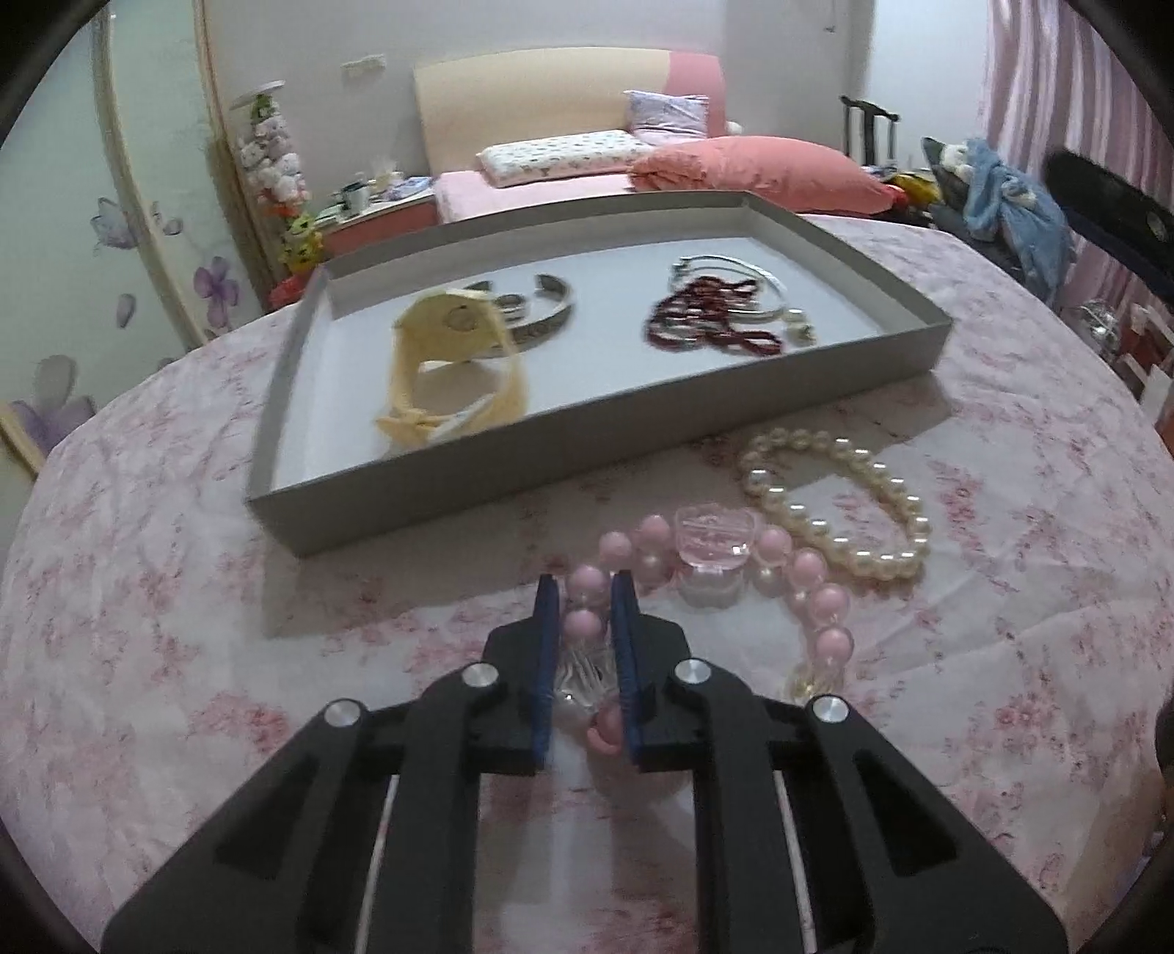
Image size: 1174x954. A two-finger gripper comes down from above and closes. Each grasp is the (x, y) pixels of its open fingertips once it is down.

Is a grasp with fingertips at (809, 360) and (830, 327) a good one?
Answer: No

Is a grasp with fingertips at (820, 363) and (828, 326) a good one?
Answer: No

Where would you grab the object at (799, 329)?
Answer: [[773, 350], [815, 316]]

